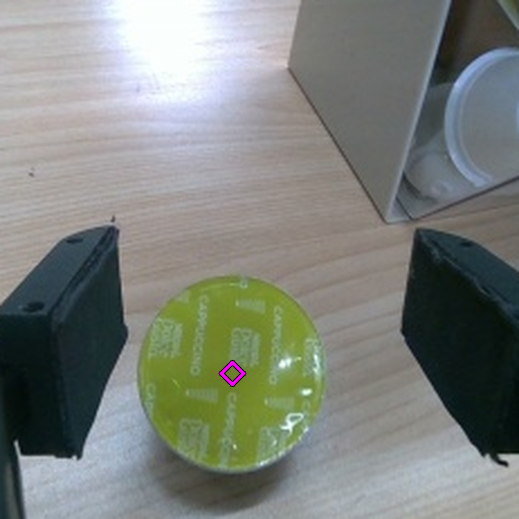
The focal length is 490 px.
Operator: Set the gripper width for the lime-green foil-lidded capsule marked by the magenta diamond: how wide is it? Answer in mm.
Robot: approximately 53 millimetres
